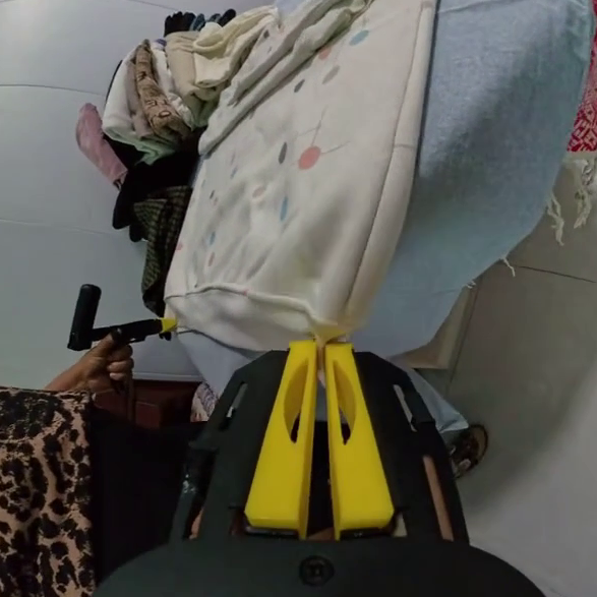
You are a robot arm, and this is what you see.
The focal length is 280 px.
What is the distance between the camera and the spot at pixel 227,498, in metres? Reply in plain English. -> 0.056m, roughly.
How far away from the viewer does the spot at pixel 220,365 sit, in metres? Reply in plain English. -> The camera is 0.344m from the spot at pixel 220,365.
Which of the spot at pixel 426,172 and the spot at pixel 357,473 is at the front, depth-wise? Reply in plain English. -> the spot at pixel 357,473
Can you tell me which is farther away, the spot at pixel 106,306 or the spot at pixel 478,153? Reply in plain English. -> The spot at pixel 106,306 lies farther out.
